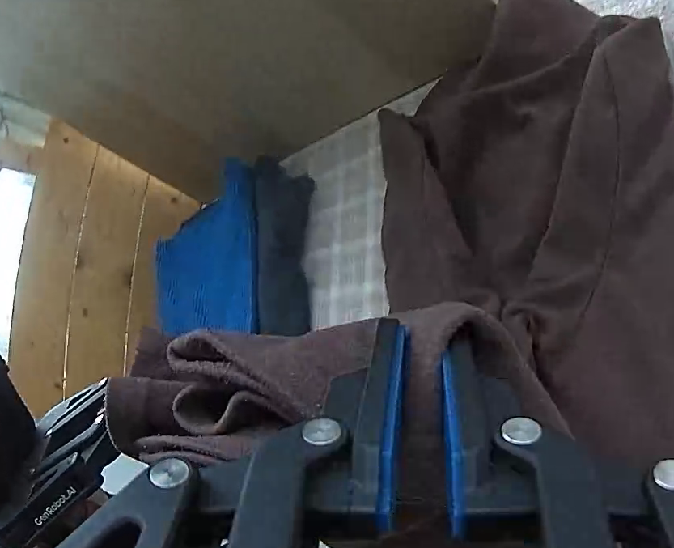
Distance of the surface at (408,1) from the lens, in cm?
=> About 30.7 centimetres
Which is farther out, the surface at (507,435) or the surface at (142,98)?
=> The surface at (142,98)
Give me the range from the camera to the surface at (640,14). Use cm.
=> About 24.4 centimetres
Camera distance of the surface at (387,395), in cm?
=> About 9.4 centimetres
How far does the surface at (574,366) sit from the surface at (387,395), in cm?
=> About 18.3 centimetres
please estimate depth for the surface at (656,384)
Use cm.
=> About 20.4 centimetres
How much is the distance from the surface at (640,14) to the surface at (656,384), in cm?
=> About 23.1 centimetres
The surface at (507,435) and the surface at (408,1): distance, in cm?
=> About 31.6 centimetres
